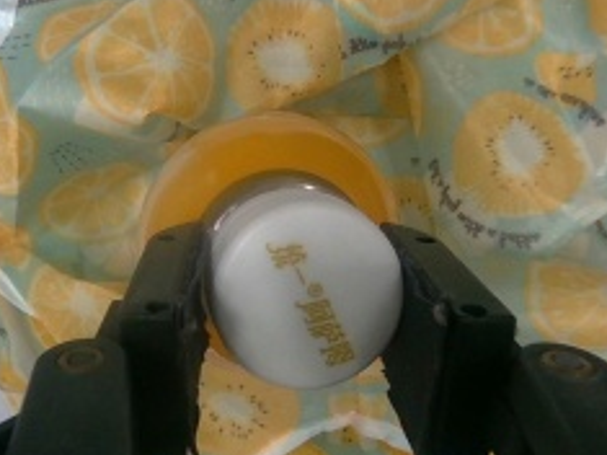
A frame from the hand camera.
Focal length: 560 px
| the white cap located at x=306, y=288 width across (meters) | 0.031 |
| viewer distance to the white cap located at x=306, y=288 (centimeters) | 9.0 |
